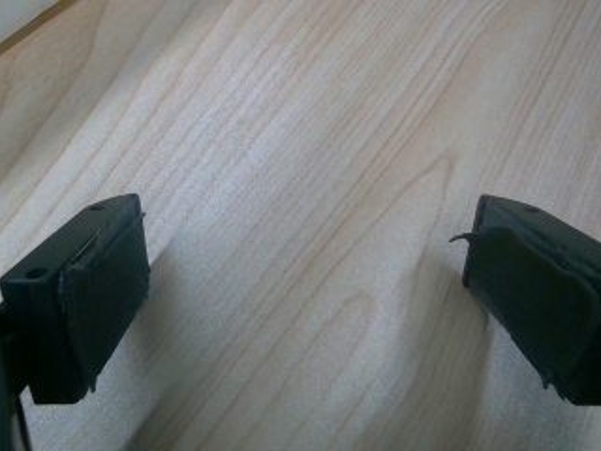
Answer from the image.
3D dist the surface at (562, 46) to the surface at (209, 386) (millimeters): 153
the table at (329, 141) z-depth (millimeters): 119
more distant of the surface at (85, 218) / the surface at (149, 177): surface at (149, 177)
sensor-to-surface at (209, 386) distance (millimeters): 89
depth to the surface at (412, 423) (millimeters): 89
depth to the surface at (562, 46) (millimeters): 141
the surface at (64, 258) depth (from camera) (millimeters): 59
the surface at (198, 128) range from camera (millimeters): 118
